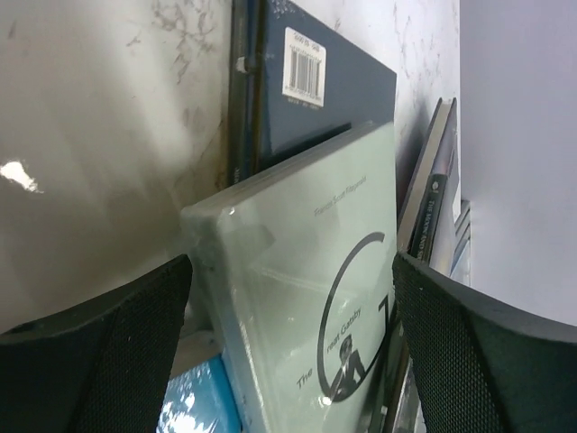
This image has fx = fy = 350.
Where does the white barcode label sit laterally compared with the fingertips?
=> It's 0.8 centimetres right.
How far do the arm's fingertips sit from the navy book at pixel 305,85?
=> Close to 9.5 centimetres.
From the fingertips, how far forward (along the gripper axis) is the white barcode label?
=> About 10.0 centimetres.
